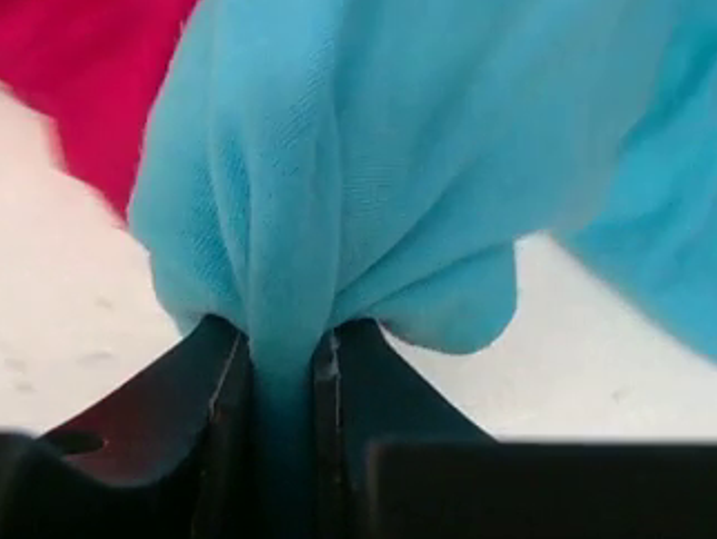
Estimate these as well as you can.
Operator: In terms of depth, which comes first from the camera: the point at <715, 406> or the point at <263, 172>?
a. the point at <263, 172>
b. the point at <715, 406>
Robot: a.
Operator: Looking at this photo, what's the depth of the point at <428, 473>?
a. 0.036 m
b. 0.072 m
Robot: a.
Operator: The point at <194, 446> and the point at <45, 357>: which is further from the camera?
a. the point at <194, 446>
b. the point at <45, 357>
Robot: b.
Operator: Compare the depth of the point at <511, 379> and the point at <395, 397>. Which is farther?
a. the point at <395, 397>
b. the point at <511, 379>
Robot: b.
Operator: How far is the point at <194, 446> from the point at <511, 379>?
a. 1.616 m
b. 0.527 m
c. 0.301 m
d. 0.923 m
Robot: c.
Operator: what's the real distance the point at <263, 172> to the point at <45, 357>
a. 0.075 m
b. 0.039 m
c. 0.275 m
d. 0.144 m
Robot: c.
